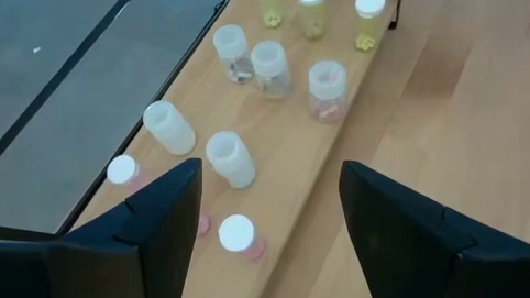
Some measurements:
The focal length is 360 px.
the white bottle @ (167, 125), width
Somewhere near 0.032 metres.
Q: distance between the white bottle @ (167, 125) and the cap @ (235, 230)?
I'd say 0.119 metres.
Compare the cap @ (235, 230) with the white bottle @ (167, 125): which one is closer to the camera?
Closer: the cap
What width must the gripper clear to close on the cap @ (235, 230)?
It measures about 0.026 metres.
